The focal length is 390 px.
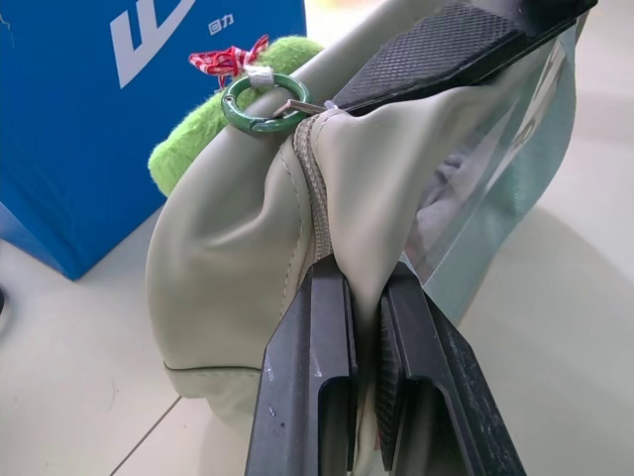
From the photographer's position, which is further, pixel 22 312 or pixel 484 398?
pixel 22 312

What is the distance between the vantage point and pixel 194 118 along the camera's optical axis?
11.7 cm

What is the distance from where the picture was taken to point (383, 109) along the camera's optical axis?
83 millimetres

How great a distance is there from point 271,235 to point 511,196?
0.164m

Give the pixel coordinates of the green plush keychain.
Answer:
(192, 149)

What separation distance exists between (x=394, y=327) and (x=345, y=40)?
9.0cm

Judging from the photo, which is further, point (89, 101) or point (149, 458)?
point (89, 101)

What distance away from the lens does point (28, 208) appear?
0.726 feet

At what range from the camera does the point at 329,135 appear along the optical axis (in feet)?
0.282

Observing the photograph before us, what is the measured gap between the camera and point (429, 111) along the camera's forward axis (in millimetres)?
81

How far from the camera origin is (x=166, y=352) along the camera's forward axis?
12.2 centimetres

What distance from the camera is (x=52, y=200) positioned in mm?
231

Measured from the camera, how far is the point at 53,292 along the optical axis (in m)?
0.266

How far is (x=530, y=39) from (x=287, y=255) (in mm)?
74

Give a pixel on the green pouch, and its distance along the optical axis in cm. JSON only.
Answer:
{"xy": [239, 268], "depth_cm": 10.3}

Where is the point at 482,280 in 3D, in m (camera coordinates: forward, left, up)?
(0.229, -0.097, -0.024)

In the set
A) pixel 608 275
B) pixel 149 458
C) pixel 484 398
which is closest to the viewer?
pixel 484 398

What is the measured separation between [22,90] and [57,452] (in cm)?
18.6

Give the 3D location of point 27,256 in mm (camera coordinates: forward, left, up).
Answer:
(289, 217, -13)
